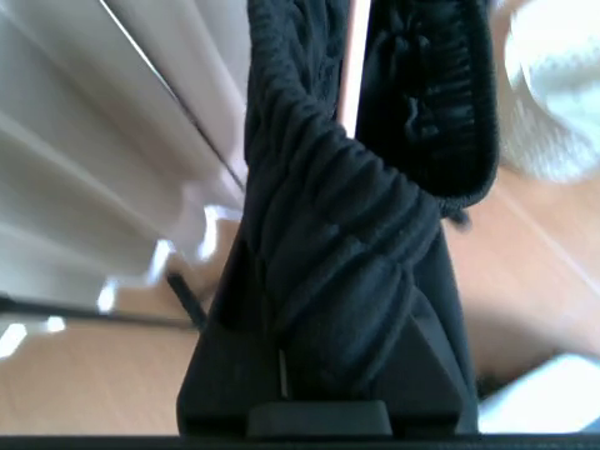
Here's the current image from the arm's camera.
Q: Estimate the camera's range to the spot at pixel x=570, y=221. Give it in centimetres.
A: Approximately 116.5 centimeters.
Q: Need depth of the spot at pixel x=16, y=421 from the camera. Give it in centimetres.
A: It's roughly 119.6 centimeters from the lens.
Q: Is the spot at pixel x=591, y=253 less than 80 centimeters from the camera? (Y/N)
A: N
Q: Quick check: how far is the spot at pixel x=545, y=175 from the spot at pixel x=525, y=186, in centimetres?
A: It comes to 6.3 centimeters.
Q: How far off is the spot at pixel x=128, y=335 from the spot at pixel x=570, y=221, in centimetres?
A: 132.1 centimeters
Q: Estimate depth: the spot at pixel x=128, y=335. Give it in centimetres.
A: Close to 122.6 centimeters.
